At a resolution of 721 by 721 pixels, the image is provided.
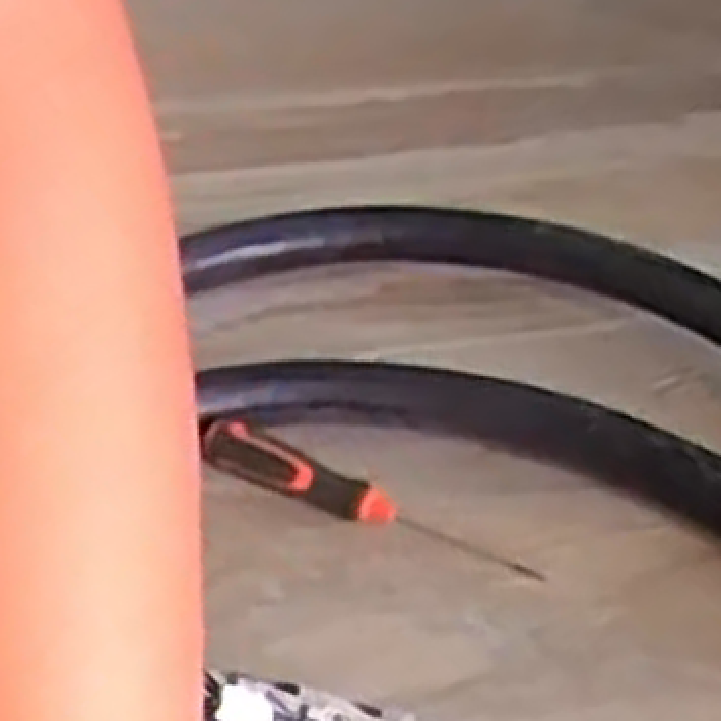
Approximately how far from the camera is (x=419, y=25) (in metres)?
1.394

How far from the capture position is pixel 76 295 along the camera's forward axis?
0.247 metres

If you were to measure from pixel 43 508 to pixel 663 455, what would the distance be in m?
0.535

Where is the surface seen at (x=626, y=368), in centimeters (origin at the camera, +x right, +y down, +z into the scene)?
(14.9, 0.5, 87.8)

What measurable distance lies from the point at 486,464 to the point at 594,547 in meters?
0.080

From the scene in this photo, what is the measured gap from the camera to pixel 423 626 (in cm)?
67.9

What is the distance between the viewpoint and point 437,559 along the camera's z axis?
705 millimetres

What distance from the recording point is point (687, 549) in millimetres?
734

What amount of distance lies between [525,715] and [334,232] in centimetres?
34.2

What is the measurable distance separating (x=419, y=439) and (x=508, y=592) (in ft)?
0.370

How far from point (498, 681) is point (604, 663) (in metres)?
0.048

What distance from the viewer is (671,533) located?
738mm

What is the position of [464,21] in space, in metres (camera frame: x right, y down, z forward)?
(0.088, -0.284, 1.354)

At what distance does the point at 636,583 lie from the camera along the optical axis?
707 mm

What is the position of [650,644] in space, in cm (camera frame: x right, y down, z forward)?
(12.8, 12.6, 68.4)

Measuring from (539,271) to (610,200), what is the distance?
17.0 cm

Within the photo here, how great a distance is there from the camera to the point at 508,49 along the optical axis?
1.300 metres

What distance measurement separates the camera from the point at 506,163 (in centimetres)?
110.3
